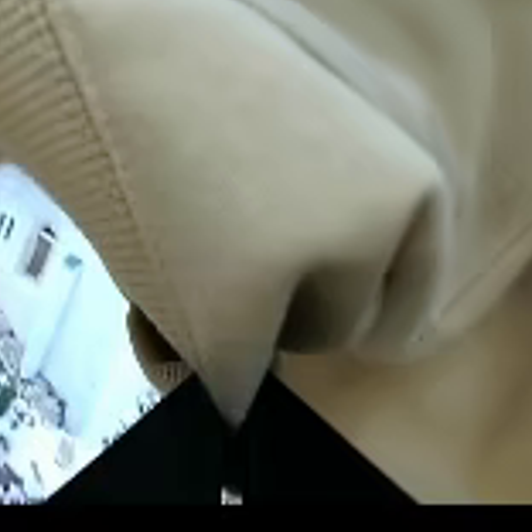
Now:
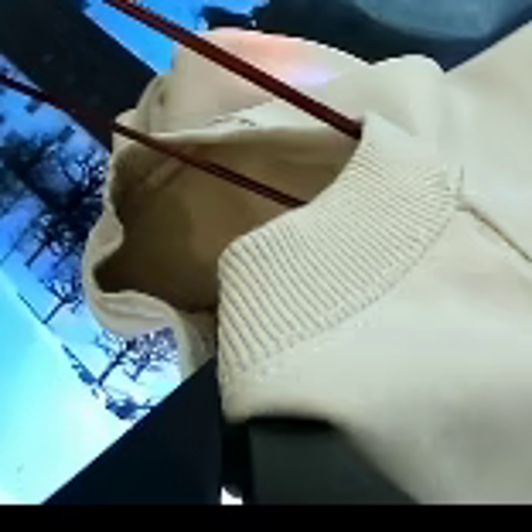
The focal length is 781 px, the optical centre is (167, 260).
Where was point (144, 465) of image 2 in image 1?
on the gripper
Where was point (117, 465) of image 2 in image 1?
on the gripper
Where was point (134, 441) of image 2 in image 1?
on the gripper
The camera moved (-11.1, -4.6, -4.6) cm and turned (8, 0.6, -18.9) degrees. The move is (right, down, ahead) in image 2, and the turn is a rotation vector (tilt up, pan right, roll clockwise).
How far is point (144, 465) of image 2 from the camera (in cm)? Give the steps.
In image 1: it moves with the camera, so can't triangulate
Depth by eye ≈ 11.4 cm
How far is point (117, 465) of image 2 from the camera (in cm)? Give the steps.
In image 1: it moves with the camera, so can't triangulate
Depth by eye ≈ 11.4 cm
